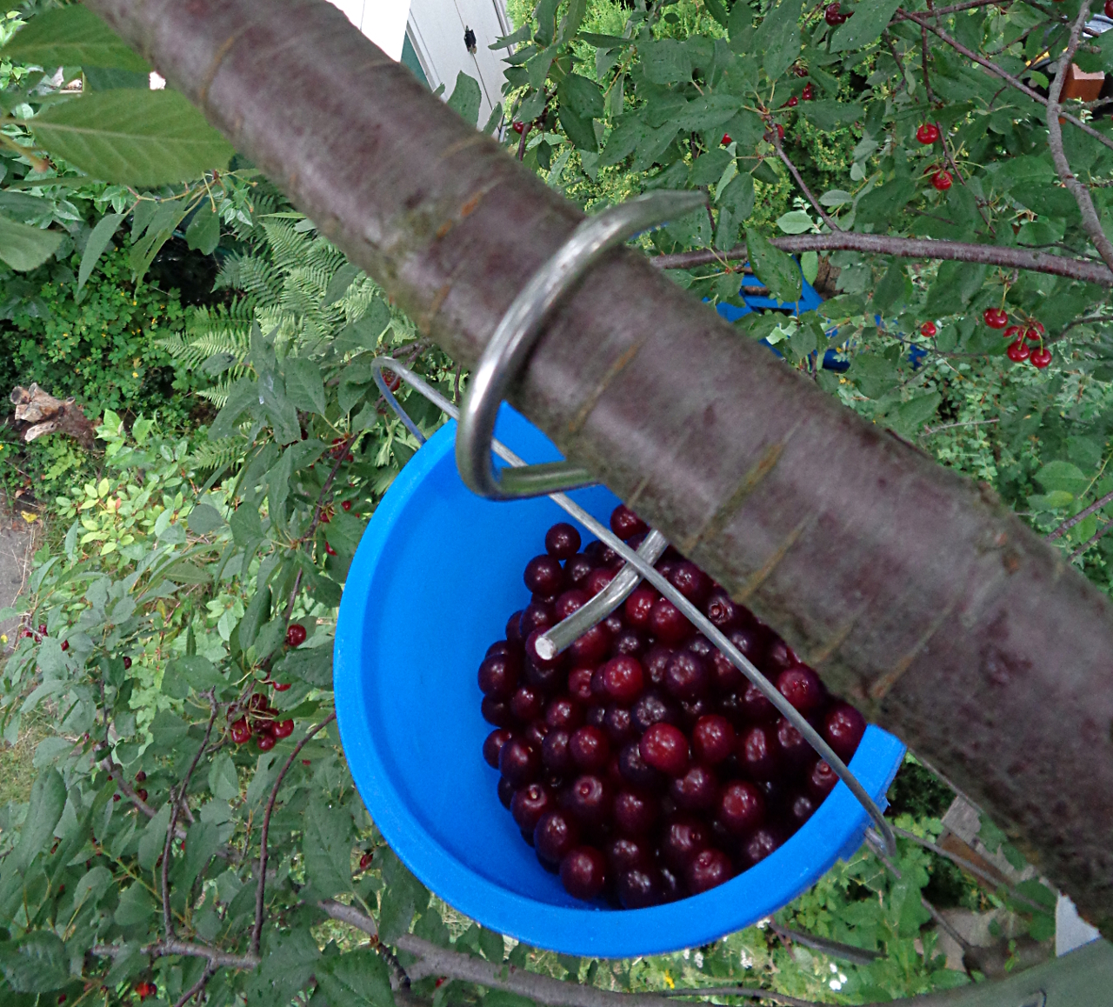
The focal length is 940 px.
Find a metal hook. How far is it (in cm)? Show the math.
Location: (528, 335)
Edge pixels: (469, 489), (635, 197)
Apparent size = √((635 − 469)² + (489 − 197)²) = 336 px
Actual size ≈ 9.5 cm
Distance from the camera = focal length × actual size ÷ apparent size = 940 × 9.5 ÷ 336 = 26.6 cm
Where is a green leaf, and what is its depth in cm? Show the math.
Location: (132, 137)
Edge pixels: (32, 126), (230, 148)
Apparent size = √((230 − 32)² + (148 − 126)²) = 199 px
Actual size ≈ 7.4 cm
Distance from the camera = focal length × actual size ÷ apparent size = 940 × 7.4 ÷ 199 = 35.0 cm
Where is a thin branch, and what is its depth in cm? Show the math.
Location: (266, 828)
Edge pixels: (253, 952), (329, 715)
Apparent size = √((329 − 253)² + (952 − 715)²) = 249 px
Actual size ≈ 14.2 cm
Distance from the camera = focal length × actual size ÷ apparent size = 940 × 14.2 ÷ 249 = 53.6 cm
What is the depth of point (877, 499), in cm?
26.2
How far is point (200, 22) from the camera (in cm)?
29.2
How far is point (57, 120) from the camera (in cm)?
34.6
